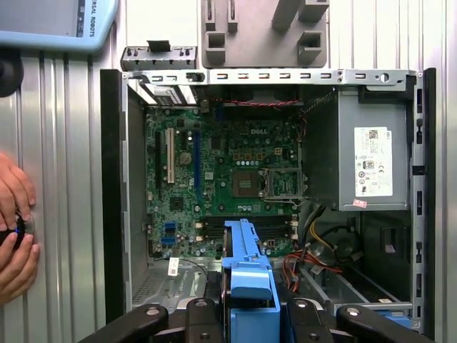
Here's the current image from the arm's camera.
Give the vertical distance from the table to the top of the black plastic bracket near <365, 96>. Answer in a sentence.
Its top is 0.173 metres up.
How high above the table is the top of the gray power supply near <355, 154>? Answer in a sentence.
Its top is 0.162 metres up.
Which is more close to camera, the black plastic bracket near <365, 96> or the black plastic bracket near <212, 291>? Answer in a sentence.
That would be the black plastic bracket near <212, 291>.
